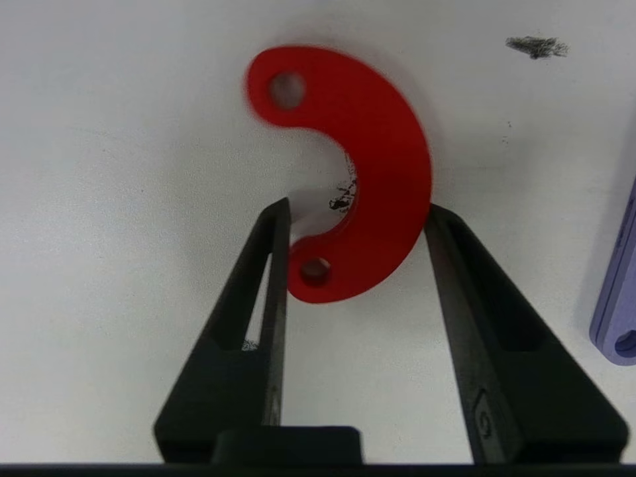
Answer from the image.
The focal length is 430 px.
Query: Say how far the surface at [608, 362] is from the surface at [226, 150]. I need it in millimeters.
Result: 143
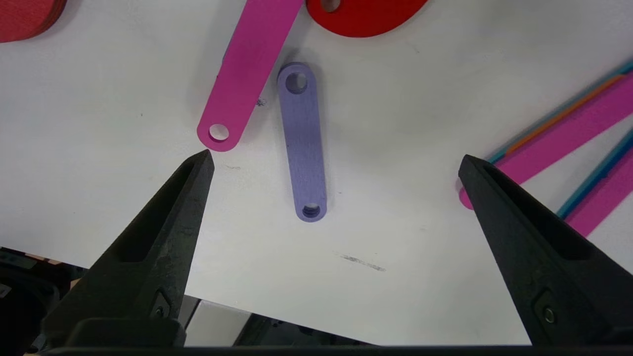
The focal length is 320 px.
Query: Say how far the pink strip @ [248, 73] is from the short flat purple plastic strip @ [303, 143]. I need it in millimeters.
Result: 43
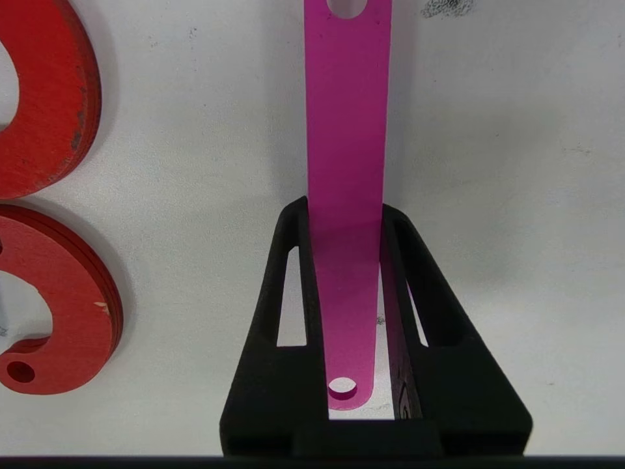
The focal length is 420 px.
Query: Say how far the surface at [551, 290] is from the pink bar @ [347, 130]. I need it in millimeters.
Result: 87
